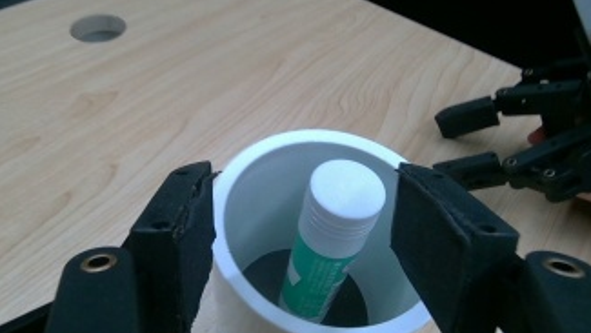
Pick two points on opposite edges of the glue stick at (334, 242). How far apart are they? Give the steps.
True size ≈ 2.3 cm
Endpoints: (299, 225), (357, 254)
Apparent size = √((357 − 299)² + (254 − 225)²) = 65 px
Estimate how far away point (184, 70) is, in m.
0.337
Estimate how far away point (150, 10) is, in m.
0.396
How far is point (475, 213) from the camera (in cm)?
7.6
